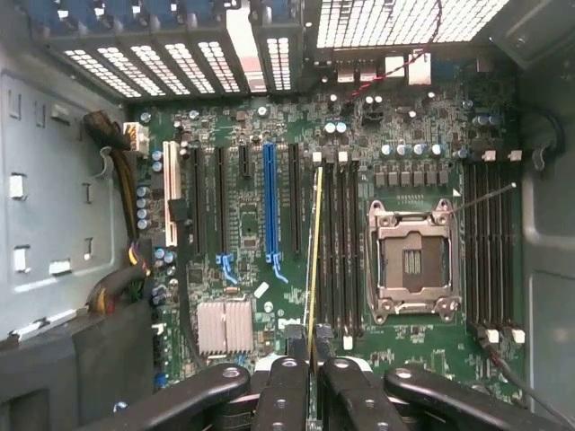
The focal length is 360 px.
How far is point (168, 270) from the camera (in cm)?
30.2
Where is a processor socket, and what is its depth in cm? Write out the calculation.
Position in the image: (414, 247)
Edge pixels: (410, 212), (414, 313)
Span in the image = √((414 - 410)² + (313 - 212)²) = 101 px
Actual span ≈ 8.3 cm
Distance from the camera = focal length × actual span / span in the image = 360 × 8.3 / 101 = 29.6 cm
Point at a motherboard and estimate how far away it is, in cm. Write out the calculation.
Position in the image: (418, 271)
Edge pixels: (150, 238), (520, 231)
Span in the image = √((520 - 150)² + (238 - 231)²) = 370 px
Actual span ≈ 31.1 cm
Distance from the camera = focal length × actual span / span in the image = 360 × 31.1 / 370 = 30.3 cm
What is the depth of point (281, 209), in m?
0.299
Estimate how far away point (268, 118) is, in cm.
29.9
